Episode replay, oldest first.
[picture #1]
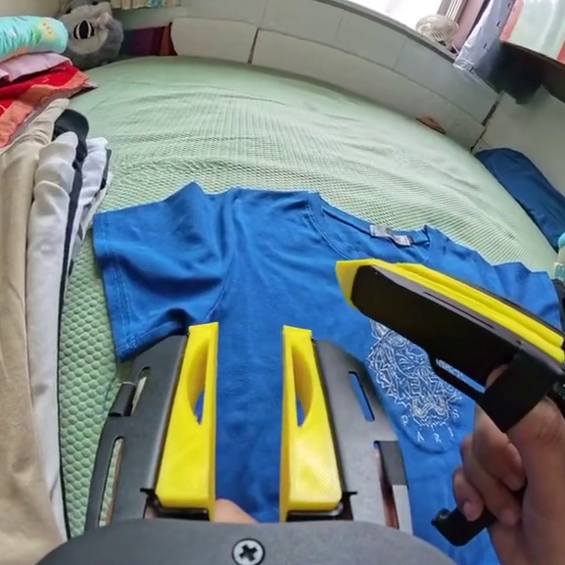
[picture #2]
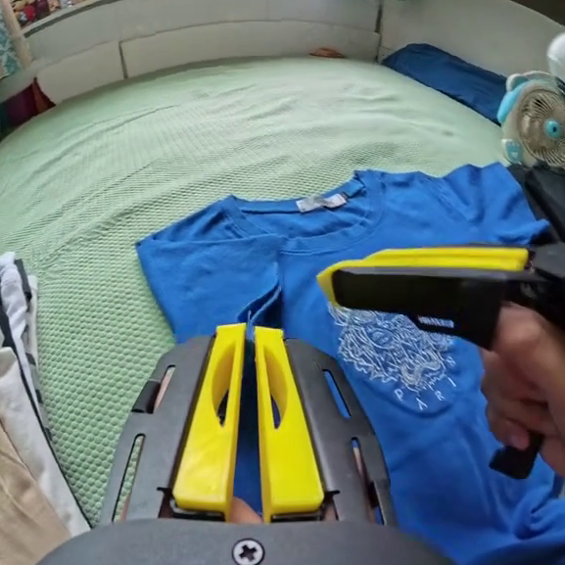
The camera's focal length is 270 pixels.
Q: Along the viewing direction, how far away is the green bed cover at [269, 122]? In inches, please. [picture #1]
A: Looks like 24.9 inches.
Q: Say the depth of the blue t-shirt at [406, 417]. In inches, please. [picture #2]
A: Around 9.2 inches.
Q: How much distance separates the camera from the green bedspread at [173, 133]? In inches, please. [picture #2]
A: Estimated at 22.2 inches.
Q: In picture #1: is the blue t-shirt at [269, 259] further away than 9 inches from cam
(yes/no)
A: Yes
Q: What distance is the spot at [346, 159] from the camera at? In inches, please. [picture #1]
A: 22.9 inches from the camera.
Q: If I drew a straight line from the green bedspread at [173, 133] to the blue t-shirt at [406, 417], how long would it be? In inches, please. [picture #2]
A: It's about 26.9 inches.
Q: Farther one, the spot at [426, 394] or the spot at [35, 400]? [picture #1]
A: It would be the spot at [426, 394].
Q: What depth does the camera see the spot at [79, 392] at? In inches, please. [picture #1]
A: Looks like 7.0 inches.
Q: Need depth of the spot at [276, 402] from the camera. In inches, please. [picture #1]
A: Close to 8.5 inches.
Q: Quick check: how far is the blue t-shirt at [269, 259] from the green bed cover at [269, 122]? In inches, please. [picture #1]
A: 19.2 inches
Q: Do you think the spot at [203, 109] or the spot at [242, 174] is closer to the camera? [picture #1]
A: The spot at [242, 174], it seems.
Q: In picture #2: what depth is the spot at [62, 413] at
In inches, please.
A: The depth is 7.8 inches.
